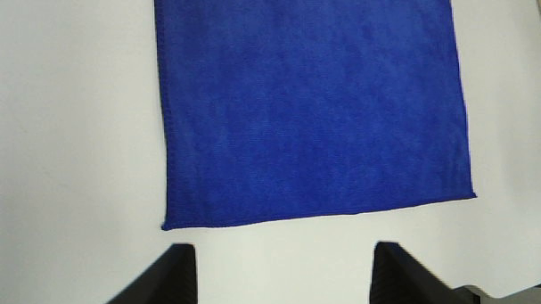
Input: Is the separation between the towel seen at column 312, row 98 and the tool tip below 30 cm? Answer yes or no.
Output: yes
